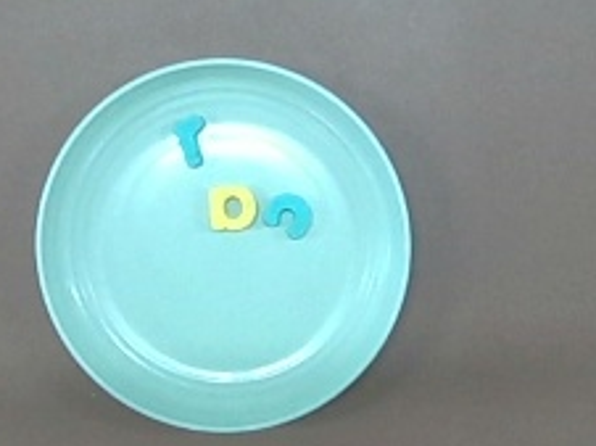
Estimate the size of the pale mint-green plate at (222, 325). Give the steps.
True size ≈ 19.8 cm
Opposite edges: (224, 59), (224, 431)
Size in the image = 431 − 59 = 372 px
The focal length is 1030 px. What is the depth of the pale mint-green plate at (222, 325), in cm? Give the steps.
Depth = focal length × true size ÷ size in the image = 1030 × 19.8 ÷ 372 = 54.8 cm
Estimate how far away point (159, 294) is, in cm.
56.3
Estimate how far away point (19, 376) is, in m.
0.578
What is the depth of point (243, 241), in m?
0.558
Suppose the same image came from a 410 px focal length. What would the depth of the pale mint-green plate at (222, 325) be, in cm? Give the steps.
Depth = focal length × true size ÷ size in the image = 410 × 19.8 ÷ 372 = 21.8 cm
